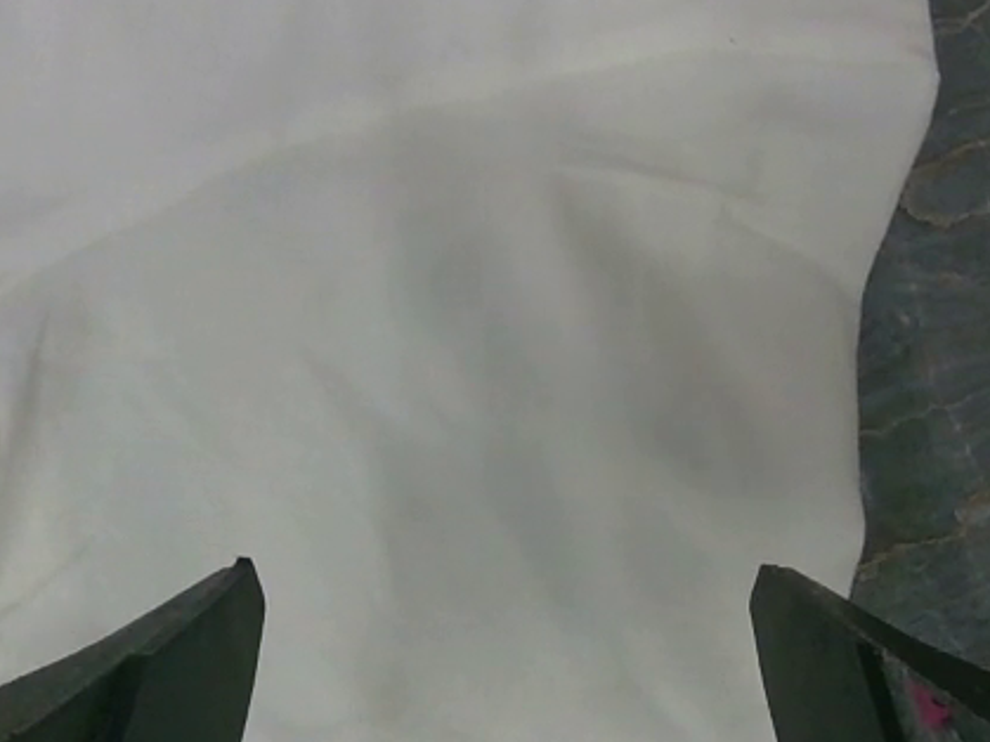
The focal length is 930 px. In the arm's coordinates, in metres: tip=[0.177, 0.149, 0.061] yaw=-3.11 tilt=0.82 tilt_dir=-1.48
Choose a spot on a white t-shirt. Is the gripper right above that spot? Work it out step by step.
White t-shirt: pixel (393, 246)
Going straight down, the gripper lands at: (522, 544)
Offset right in the image ≈ -0.028 m
Offset up in the image ≈ 0.065 m
Image right, in the arm's axes = (cos(yaw), sin(yaw)) = (cos(-3.11), sin(-3.11)) = (-1.000, -0.032)
Image up, in the arm's axes = (-sin(yaw), cos(yaw)) = (0.032, -1.000)
Move = offset right * image right + offset up * image up = -0.028 * (-1.000, -0.032) + 0.065 * (0.032, -1.000) = (0.030, -0.064) m
Target = tip + move = (0.177, 0.149) + (0.030, -0.064) = (0.207, 0.085) m
Length of the move = sqrt(0.030^2 + (-0.064)^2) = 0.071 m
Lined up (within 0.02 m)? 0.071 >= 0.02, so no
